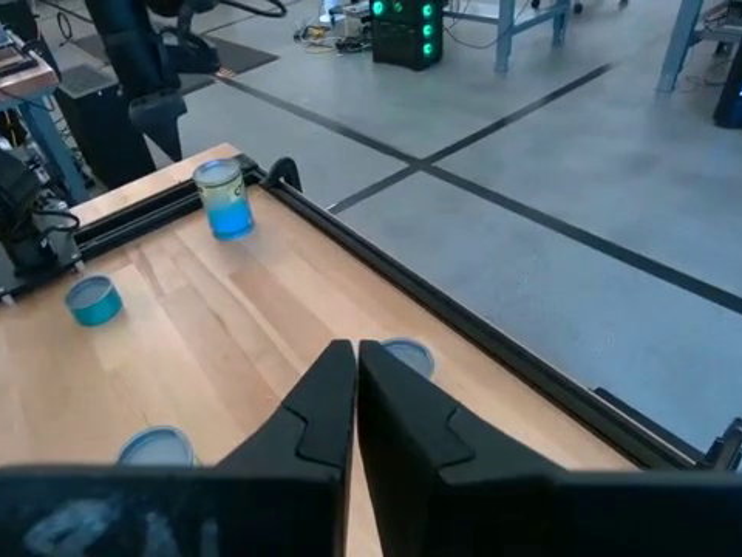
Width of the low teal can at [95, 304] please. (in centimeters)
I'd say 6.0 cm.

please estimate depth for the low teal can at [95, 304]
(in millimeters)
628 mm, roughly.

